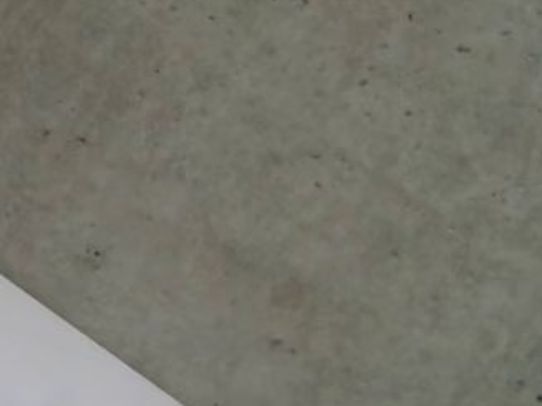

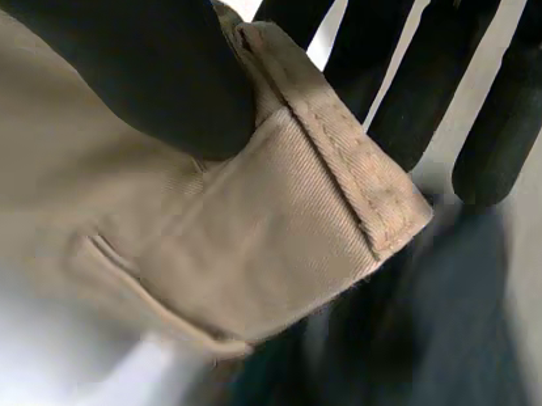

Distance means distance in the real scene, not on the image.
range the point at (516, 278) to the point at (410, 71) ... 59.6 centimetres
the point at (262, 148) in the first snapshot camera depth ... 64.7 centimetres
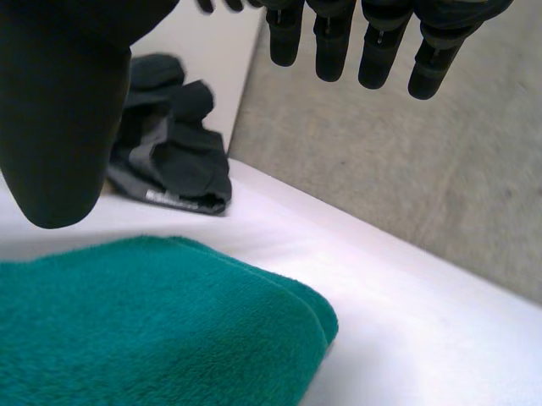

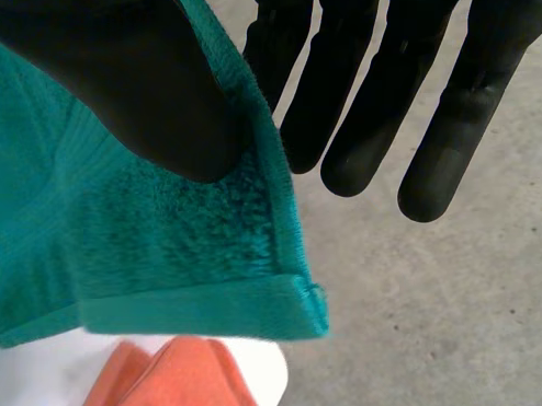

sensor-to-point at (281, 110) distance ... 70.2 centimetres
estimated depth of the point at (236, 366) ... 57.7 centimetres
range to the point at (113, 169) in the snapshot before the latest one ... 45.1 centimetres
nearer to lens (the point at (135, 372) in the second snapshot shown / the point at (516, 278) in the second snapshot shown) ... the point at (135, 372) in the second snapshot shown
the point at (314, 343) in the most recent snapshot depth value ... 76.1 centimetres
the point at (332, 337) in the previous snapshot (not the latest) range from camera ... 26.9 centimetres
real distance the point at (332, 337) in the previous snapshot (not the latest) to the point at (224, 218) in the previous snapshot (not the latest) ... 25.7 centimetres
